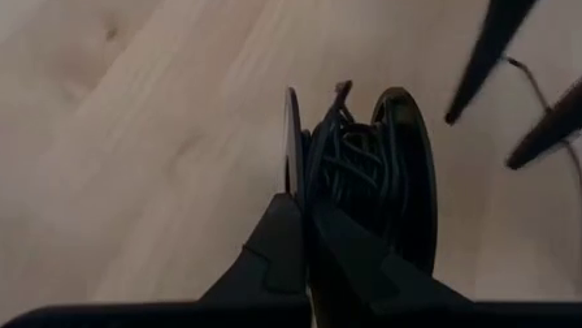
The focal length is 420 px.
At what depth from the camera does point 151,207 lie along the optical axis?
0.156 m

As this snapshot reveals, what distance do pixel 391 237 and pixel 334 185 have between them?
0.074 feet

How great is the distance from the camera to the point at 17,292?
0.437 ft

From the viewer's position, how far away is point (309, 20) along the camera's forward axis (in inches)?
8.61

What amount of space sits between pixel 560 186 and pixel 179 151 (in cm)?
18.5

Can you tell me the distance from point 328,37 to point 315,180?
0.120 metres

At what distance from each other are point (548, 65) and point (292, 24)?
0.158m

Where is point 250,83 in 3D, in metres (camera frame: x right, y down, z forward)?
(-0.019, -0.037, 0.191)

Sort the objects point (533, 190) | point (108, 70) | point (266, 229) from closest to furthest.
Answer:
point (266, 229), point (108, 70), point (533, 190)

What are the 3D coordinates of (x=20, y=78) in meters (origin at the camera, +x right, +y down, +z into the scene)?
(-0.110, -0.034, 0.163)

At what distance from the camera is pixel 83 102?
166mm

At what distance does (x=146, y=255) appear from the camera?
0.149 meters

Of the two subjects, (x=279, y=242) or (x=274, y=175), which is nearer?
(x=279, y=242)

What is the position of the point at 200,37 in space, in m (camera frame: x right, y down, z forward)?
(-0.043, -0.060, 0.195)

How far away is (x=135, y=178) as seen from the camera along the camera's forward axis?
0.521 feet

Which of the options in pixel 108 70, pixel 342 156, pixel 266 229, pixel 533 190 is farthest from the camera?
pixel 533 190

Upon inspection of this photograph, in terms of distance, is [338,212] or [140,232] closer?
[338,212]

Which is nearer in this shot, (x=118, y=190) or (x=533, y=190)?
(x=118, y=190)

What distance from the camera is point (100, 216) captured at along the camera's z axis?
0.150 m

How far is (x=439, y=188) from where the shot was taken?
195mm

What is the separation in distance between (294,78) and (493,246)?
0.380 ft

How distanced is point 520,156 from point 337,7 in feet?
0.402

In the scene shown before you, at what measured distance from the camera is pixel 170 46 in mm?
188
